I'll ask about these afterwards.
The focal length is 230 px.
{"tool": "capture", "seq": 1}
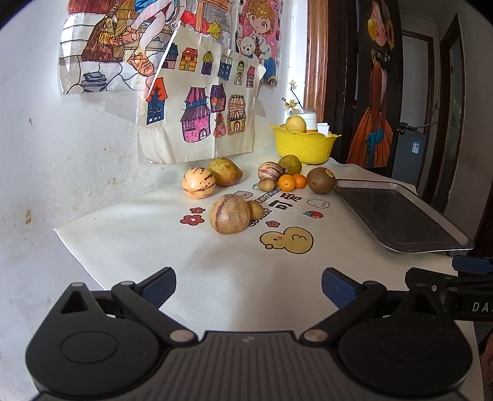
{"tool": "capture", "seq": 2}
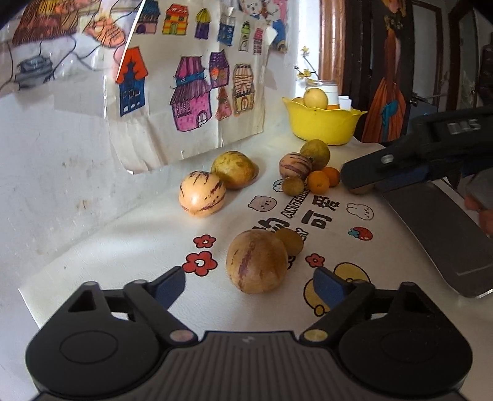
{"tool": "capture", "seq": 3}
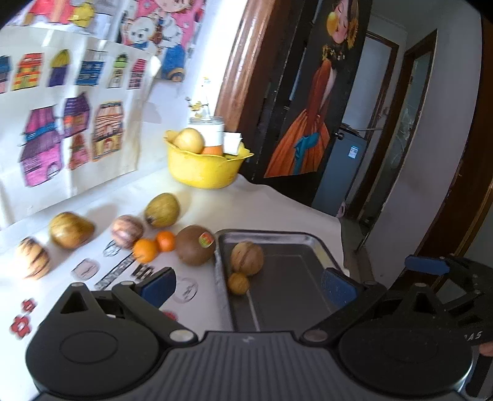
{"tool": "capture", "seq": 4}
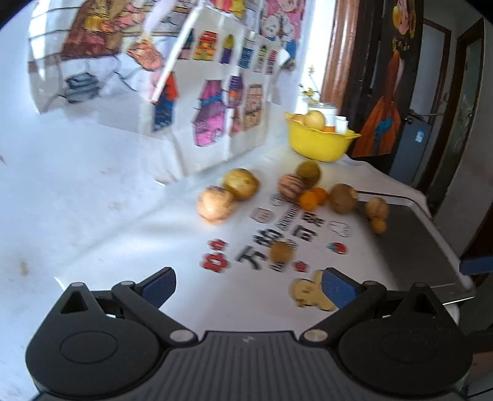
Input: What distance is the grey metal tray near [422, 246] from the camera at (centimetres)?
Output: 33.5 cm
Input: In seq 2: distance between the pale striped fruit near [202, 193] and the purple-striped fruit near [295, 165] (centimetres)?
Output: 14.2 cm
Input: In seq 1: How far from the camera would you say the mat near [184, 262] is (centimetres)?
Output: 21.4 cm
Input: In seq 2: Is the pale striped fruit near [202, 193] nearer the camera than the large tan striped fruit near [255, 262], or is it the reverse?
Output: the large tan striped fruit
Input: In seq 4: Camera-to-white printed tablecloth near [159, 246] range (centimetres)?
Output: 26.6 cm
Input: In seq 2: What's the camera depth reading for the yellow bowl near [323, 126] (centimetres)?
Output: 47.0 cm
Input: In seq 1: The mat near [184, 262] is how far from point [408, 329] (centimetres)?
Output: 19.8 cm
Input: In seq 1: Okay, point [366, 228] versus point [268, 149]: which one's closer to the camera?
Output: point [366, 228]
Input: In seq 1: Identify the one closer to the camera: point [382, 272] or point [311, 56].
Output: point [382, 272]
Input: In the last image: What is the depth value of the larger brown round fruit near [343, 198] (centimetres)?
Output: 37.1 cm
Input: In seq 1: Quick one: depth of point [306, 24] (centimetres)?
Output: 58.4 cm
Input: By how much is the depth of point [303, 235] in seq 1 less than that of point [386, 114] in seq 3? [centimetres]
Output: 160.2 cm
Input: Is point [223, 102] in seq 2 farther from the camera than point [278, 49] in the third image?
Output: nope
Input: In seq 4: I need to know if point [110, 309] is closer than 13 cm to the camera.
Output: yep
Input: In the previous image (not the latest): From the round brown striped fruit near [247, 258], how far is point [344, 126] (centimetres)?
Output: 194.1 cm
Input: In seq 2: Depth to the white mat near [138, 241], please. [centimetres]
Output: 21.5 cm
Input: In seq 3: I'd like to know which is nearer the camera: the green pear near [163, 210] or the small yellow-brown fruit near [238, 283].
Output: the small yellow-brown fruit
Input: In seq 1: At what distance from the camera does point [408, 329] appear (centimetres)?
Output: 5.1 cm
